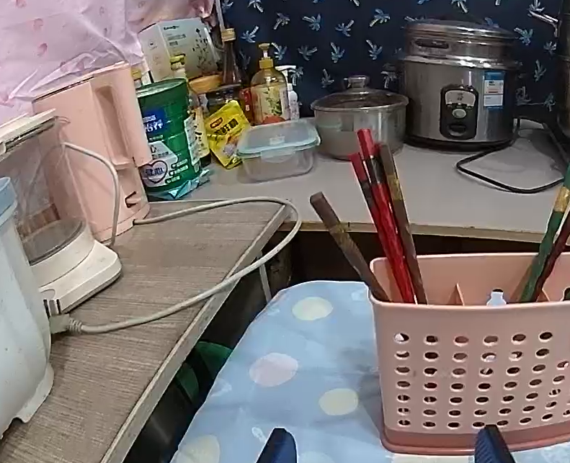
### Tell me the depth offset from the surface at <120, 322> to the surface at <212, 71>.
The gap is 700 millimetres.

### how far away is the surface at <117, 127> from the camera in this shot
I'd estimate 599 millimetres.

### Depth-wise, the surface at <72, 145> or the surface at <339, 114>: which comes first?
The surface at <72, 145> is nearer the lens.

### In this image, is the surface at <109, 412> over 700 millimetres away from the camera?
no

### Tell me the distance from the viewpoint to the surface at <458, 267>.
The depth is 301 millimetres.

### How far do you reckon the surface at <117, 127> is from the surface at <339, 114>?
Around 405 millimetres.

